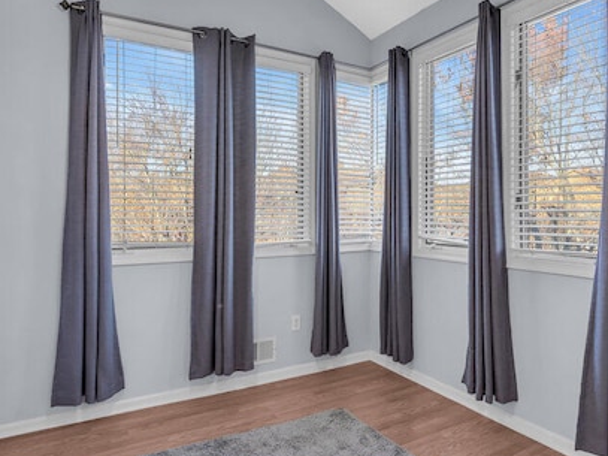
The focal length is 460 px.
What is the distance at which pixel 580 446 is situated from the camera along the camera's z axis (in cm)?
218

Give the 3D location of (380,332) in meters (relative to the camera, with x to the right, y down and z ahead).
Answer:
(0.63, 0.84, 3.73)

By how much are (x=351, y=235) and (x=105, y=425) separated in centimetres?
222

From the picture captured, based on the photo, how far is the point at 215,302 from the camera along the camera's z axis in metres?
3.21

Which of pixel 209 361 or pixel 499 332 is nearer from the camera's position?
pixel 499 332

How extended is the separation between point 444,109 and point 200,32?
180 cm

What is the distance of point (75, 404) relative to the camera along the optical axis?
2.84 metres

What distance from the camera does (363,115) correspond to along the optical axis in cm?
393

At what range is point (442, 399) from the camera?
3.13 m

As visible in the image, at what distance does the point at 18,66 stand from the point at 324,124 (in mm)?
1999

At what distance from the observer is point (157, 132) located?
3.10m

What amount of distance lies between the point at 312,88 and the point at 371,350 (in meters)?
2.27

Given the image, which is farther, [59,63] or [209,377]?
[209,377]

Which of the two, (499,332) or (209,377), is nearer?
(499,332)

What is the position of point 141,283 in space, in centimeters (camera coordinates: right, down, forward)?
(-106, 35, 310)

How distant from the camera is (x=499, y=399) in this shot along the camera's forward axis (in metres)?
2.65

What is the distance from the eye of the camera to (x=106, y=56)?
117 inches

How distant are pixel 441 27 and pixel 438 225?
4.68ft

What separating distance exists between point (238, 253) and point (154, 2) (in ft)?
5.87

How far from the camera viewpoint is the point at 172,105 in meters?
3.14

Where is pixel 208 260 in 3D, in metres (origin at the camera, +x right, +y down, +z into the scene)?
(-0.64, 0.21, 3.14)
